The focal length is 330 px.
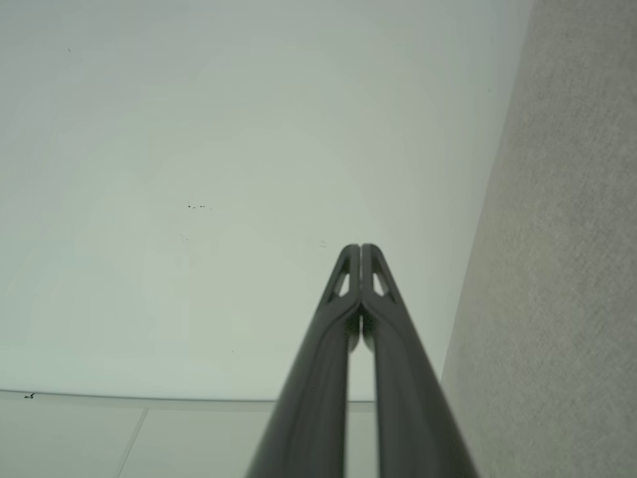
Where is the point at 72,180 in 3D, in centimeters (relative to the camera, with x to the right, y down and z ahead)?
(-46.4, -11.1, 65.0)

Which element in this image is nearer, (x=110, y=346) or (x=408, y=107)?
(x=408, y=107)

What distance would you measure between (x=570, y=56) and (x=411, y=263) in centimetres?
52.8

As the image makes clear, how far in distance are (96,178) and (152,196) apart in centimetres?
10.4

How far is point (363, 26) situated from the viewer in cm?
46.5

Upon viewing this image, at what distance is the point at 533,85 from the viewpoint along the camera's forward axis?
256 millimetres

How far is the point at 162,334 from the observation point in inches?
33.68

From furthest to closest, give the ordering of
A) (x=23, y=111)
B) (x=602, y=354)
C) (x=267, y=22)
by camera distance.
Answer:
(x=23, y=111) → (x=267, y=22) → (x=602, y=354)

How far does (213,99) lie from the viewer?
560 mm

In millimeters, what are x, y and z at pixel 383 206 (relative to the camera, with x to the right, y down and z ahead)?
(127, -68, 624)

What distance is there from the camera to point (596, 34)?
0.17m

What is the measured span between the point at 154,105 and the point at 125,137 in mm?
81

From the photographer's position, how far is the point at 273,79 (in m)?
0.53

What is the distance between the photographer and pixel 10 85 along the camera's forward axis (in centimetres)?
56.5

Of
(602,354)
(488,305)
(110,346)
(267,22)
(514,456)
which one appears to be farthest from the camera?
(110,346)

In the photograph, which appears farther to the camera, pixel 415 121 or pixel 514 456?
pixel 415 121

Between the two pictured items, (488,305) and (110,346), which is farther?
(110,346)

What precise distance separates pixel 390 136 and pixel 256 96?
236 millimetres

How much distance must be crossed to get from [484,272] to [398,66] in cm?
34.2

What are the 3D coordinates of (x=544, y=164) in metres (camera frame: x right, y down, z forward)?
(0.180, -0.060, 0.234)

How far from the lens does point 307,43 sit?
491 millimetres

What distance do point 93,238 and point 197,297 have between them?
0.24 m

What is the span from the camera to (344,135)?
559mm
